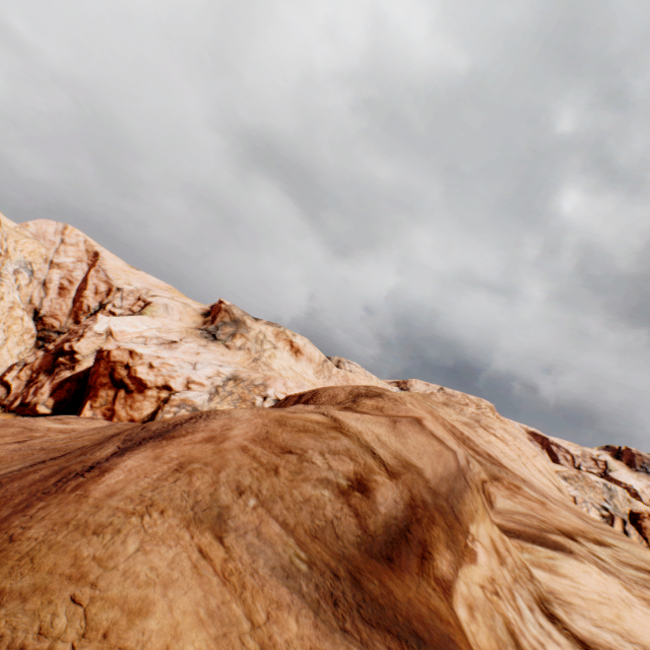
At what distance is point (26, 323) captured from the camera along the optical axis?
32500mm

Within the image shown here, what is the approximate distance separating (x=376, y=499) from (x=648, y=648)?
124 inches

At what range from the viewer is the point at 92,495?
8.34 feet

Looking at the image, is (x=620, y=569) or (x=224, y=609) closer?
(x=224, y=609)

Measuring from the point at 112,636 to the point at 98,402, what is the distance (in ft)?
85.8

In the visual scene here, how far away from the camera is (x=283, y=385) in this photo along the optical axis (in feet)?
83.9

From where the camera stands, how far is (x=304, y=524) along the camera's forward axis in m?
3.12

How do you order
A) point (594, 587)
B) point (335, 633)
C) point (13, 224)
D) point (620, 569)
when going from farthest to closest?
point (13, 224) → point (620, 569) → point (594, 587) → point (335, 633)

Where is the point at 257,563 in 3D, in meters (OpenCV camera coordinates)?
(-0.50, 1.77, 2.41)

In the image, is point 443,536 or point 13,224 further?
point 13,224

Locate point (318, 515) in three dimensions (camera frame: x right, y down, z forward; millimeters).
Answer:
(-67, 1920, 3277)

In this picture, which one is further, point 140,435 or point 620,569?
point 620,569

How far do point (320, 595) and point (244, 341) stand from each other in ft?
109

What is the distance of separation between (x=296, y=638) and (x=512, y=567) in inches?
136

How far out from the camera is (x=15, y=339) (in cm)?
3117

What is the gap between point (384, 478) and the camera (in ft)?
12.5

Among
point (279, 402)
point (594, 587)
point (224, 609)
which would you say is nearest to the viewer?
point (224, 609)

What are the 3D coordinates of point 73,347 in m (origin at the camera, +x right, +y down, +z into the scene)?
(-20.23, 1.84, 26.16)

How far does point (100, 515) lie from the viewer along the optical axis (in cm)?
220

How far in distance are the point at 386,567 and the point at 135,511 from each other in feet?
7.49

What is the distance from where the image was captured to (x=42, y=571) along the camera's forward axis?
1754mm

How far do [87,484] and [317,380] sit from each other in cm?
3641

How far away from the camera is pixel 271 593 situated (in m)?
2.19
